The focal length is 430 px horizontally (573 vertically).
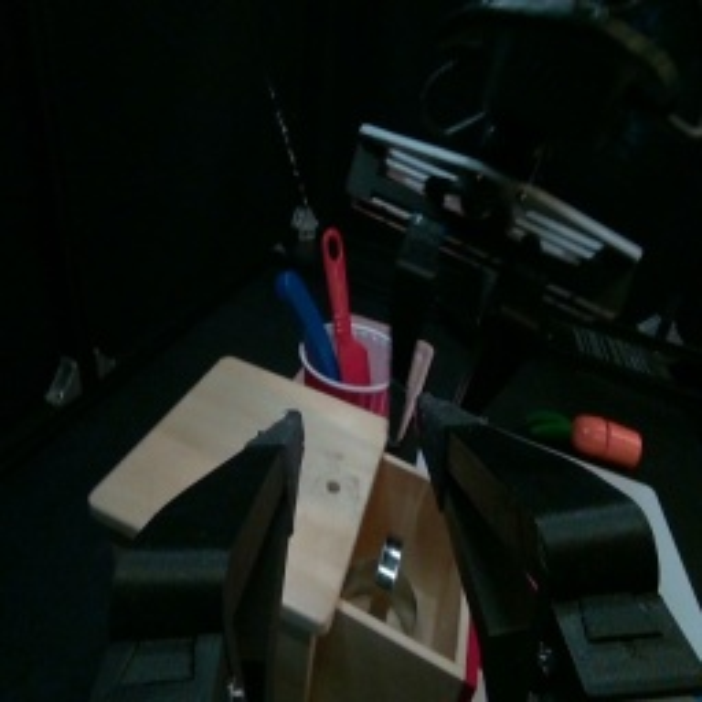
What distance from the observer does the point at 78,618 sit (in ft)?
1.00

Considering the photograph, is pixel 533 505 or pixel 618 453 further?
pixel 618 453

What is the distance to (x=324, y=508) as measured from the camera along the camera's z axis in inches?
10.27

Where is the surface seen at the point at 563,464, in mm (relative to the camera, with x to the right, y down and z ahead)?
(45, 18, 90)

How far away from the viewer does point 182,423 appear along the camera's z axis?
0.955ft

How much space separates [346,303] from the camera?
0.42 m

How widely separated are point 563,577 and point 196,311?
591 mm

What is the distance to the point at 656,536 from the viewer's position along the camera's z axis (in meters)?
0.44

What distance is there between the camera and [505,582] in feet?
0.35

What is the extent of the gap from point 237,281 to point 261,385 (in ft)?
1.27

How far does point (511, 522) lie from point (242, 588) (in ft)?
0.17

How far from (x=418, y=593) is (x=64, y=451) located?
342 millimetres

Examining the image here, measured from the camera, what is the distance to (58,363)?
1.398 ft

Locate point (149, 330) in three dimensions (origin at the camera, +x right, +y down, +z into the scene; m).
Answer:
(-0.254, -0.021, 0.538)

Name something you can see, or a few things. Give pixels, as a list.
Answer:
- wooden box (237,442)

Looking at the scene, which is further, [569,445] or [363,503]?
[569,445]

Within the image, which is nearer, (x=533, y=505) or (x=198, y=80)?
(x=533, y=505)

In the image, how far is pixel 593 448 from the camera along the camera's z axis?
50.1 centimetres
